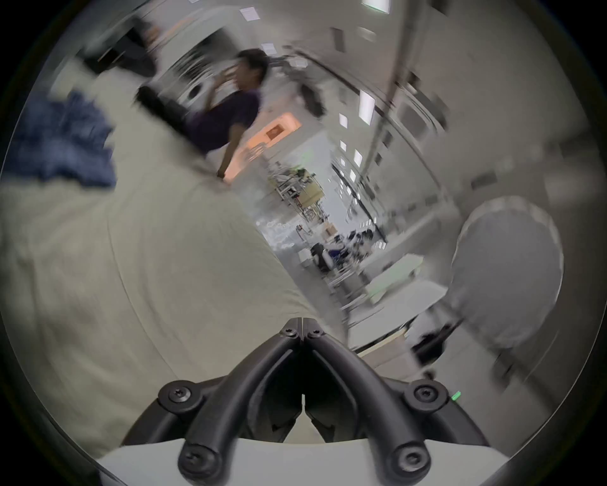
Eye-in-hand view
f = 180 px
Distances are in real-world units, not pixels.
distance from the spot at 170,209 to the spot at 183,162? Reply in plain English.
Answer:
Measured point to point, the spot at 170,209 and the spot at 183,162 are 30.3 centimetres apart.
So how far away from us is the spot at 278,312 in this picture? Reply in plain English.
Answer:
In this image, the depth of the spot at 278,312 is roughly 72.3 centimetres.
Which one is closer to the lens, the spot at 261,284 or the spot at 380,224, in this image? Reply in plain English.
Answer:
Weighing the spot at 261,284 against the spot at 380,224 for camera distance, the nearer is the spot at 261,284.
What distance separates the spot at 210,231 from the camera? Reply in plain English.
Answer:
The camera sees the spot at 210,231 at a depth of 56.4 centimetres.
